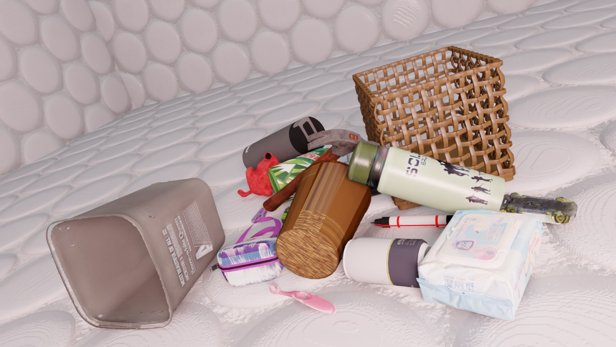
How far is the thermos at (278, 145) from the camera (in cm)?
109.7
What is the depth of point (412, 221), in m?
0.726
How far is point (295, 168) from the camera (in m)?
0.938
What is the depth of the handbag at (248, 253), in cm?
78.6
